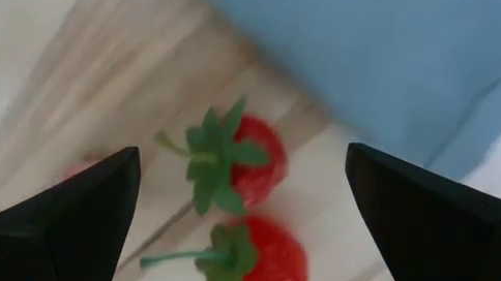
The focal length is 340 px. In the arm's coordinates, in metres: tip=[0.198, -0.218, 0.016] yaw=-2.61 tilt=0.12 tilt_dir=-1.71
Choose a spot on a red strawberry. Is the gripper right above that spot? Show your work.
Red strawberry: at (236, 155)
Where the gripper would land: (235, 139)
Gap right in the image ≈ 0.001 m
Gap up in the image ≈ -0.005 m
Image right, in the arm's axes = (cos(yaw), sin(yaw)) = (cos(-2.61), sin(-2.61)) = (-0.862, -0.507)
Image up, in the arm's axes = (-sin(yaw), cos(yaw)) = (0.507, -0.862)
Move = gap right × image right + gap up × image up = 0.001 × (-0.862, -0.507) + (-0.005) × (0.507, -0.862) = (-0.003, 0.004) m
Goal = tip + move = (0.198, -0.218) + (-0.003, 0.004) = (0.195, -0.214) m
Distance to move = √((-0.003)² + 0.004²) = 0.005 m
Lined up (within 0.02 m)? 0.005 < 0.02, so yes
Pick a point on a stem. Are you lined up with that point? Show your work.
Stem: at (206, 254)
Where the gripper would land: (235, 139)
Gap right in the image ≈ -0.010 m
Gap up in the image ≈ -0.055 m
Image right, in the arm's axes = (cos(yaw), sin(yaw)) = (cos(-2.61), sin(-2.61)) = (-0.862, -0.507)
Image up, in the arm's axes = (-sin(yaw), cos(yaw)) = (0.507, -0.862)
Move = gap right × image right + gap up × image up = -0.010 × (-0.862, -0.507) + (-0.055) × (0.507, -0.862) = (-0.019, 0.052) m
Goal = tip + move = (0.198, -0.218) + (-0.019, 0.052) = (0.179, -0.166) m
Distance to move = √((-0.019)² + 0.052²) = 0.055 m
Lined up (within 0.02 m)? 0.055 ≥ 0.02, so no
